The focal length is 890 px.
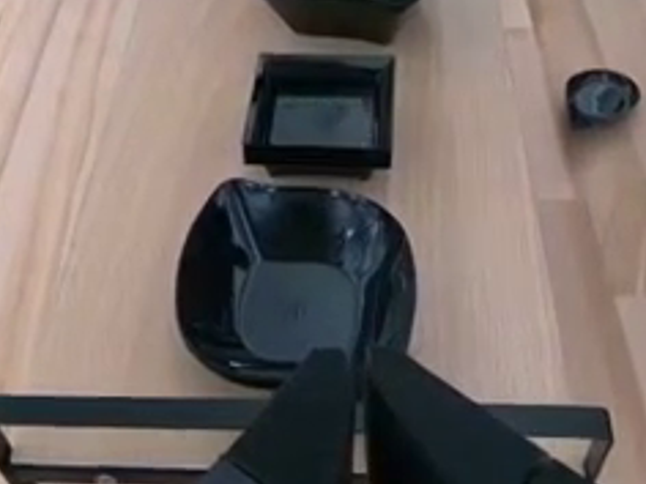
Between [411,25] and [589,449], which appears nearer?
[589,449]

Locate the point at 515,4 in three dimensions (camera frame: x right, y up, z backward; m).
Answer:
(0.157, 0.195, -0.732)

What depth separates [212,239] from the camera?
33.3 centimetres

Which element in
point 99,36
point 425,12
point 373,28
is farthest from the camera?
point 99,36

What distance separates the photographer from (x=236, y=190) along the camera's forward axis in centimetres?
34.7

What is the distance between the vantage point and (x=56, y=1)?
0.750 metres

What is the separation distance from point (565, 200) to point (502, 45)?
0.165 meters

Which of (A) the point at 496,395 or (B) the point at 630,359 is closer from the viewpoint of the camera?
(A) the point at 496,395

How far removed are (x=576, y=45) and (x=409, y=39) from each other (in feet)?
0.939

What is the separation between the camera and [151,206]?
0.377m

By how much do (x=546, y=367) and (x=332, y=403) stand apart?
0.247m

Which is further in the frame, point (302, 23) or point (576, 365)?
point (576, 365)

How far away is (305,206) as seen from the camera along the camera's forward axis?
1.121 ft

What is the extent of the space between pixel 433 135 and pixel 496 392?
0.455ft

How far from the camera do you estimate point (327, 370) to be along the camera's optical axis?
0.321 ft

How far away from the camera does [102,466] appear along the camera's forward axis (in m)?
0.303

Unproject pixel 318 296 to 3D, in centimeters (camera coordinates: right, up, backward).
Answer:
(-0.2, -1.9, -31.3)

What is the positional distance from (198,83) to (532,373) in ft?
0.714

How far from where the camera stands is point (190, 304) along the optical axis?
0.312 m

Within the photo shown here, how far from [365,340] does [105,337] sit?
0.331 feet

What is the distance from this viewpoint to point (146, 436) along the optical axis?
303 millimetres

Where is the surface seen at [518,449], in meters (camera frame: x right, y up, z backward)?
(0.017, -0.018, -0.078)

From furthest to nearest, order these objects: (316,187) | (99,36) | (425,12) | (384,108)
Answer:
(99,36), (425,12), (384,108), (316,187)
